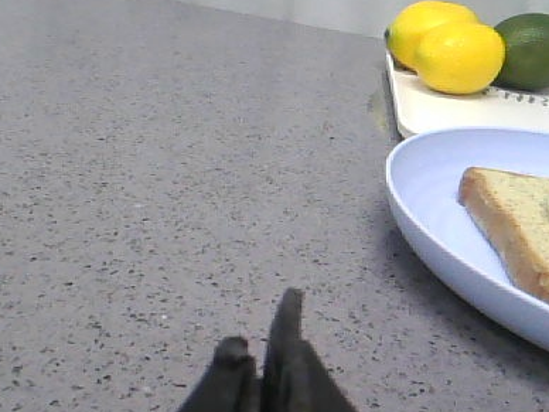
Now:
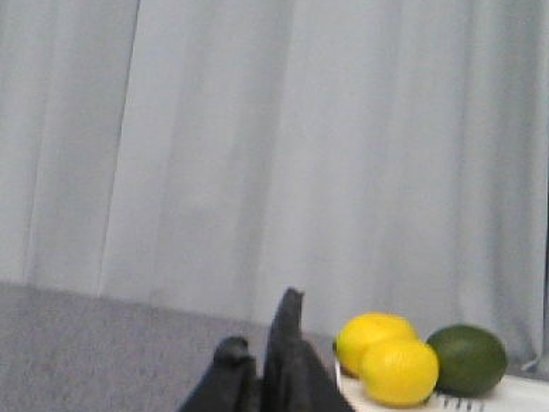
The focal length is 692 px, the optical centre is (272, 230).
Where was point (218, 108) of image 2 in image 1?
out of view
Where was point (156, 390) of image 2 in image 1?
[192, 67]
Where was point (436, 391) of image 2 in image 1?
[496, 84]
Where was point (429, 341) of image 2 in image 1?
[495, 28]
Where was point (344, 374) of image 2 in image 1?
[397, 68]
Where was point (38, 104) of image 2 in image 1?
out of view
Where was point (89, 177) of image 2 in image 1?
out of view
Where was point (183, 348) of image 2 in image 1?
[218, 39]
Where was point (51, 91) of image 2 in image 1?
out of view
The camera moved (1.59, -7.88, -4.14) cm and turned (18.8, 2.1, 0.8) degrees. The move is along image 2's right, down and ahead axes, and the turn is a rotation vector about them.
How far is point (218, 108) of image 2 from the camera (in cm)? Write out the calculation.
Same point in image 1: out of view, so can't triangulate
Estimated depth ≈ 79.8 cm
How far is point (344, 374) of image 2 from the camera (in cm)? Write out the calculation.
Same point in image 1: (397, 68)
Lens distortion: small
With the camera's turn undone = (397, 68) rotated by (-18.8, -2.1, -0.8) degrees = (368, 297)
Disparity in y = 297 - 374 = -77 px
Pixels from centre = 297 - 230 = 67 px
Depth = (focal length × move down - pixels from centre × move ahead) / disparity = (692 × (-7.88) - 67 × (-4.14)) / (-77) = (-5452.96 - (-277.38)) / (-77) = -5175.58 / (-77) = 67.2 cm
